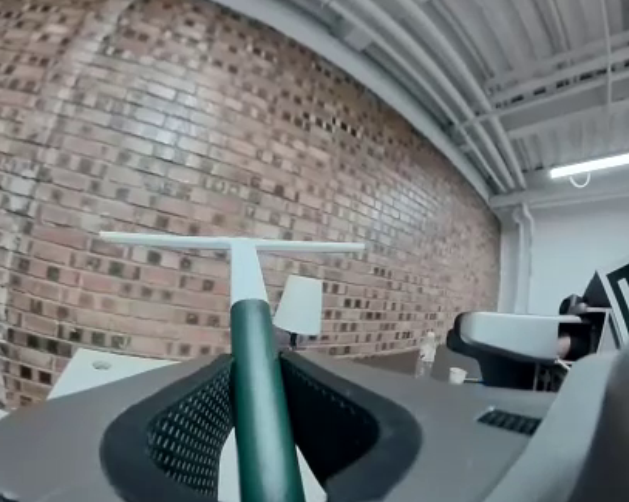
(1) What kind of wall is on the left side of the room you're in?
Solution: A brick wall.
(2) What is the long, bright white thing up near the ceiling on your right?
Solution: It's a strip light.
(3) Find the real distance, not the image one, between the green handle at pixel x=263, y=431 and pixel x=141, y=186. Report lengths in cm.
Solution: Around 79.8 cm.
(4) What's the camera depth reading for pixel x=407, y=190 (cm)?
Solution: Around 153.0 cm.
(5) Please determine how far apart pixel x=218, y=172 and pixel x=178, y=217 are. Report lengths in cm.
Solution: Around 22.5 cm.
(6) Which lies at the greater depth: pixel x=218, y=172 or the green handle at pixel x=263, y=431?
Solution: Pixel x=218, y=172.
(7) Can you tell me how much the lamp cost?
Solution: I can't tell what the lamp cost just from looking at it.
